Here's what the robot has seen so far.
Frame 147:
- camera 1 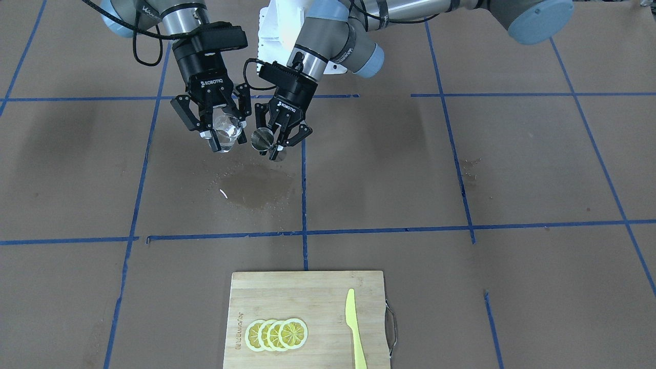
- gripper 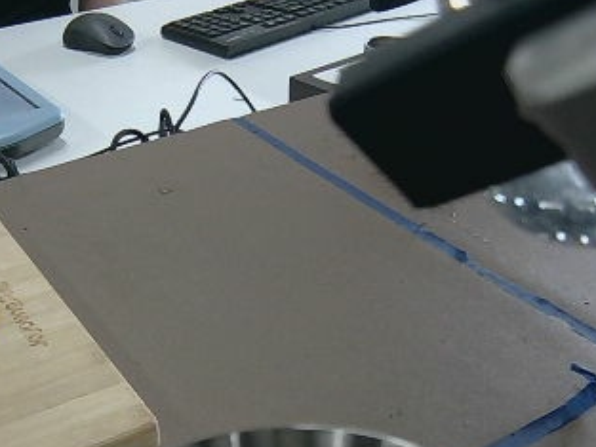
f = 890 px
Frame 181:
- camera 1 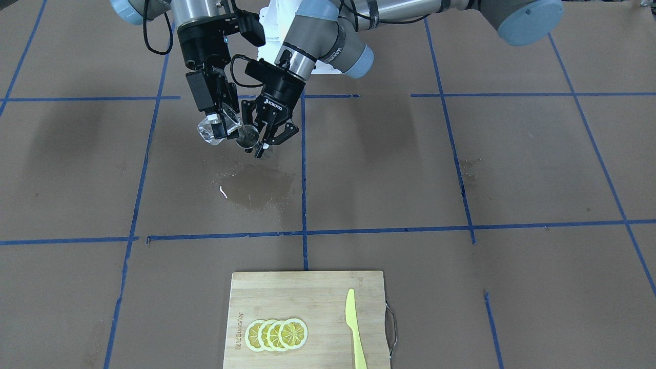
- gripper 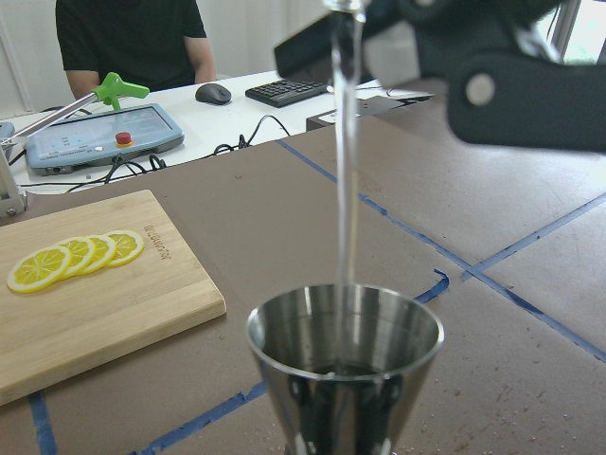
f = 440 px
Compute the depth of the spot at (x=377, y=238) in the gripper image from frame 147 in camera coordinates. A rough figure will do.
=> Approx. 0.58 meters.
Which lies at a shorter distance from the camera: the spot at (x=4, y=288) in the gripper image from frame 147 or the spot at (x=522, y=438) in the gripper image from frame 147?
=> The spot at (x=522, y=438) in the gripper image from frame 147.
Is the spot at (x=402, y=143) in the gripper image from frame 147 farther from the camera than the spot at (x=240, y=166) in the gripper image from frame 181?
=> No.
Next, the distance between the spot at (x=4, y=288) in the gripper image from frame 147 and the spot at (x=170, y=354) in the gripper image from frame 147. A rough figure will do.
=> Approx. 0.11 meters.
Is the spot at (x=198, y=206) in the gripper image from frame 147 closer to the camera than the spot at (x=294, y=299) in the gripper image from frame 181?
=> No.
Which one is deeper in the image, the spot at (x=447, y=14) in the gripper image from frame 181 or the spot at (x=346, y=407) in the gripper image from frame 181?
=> The spot at (x=346, y=407) in the gripper image from frame 181.
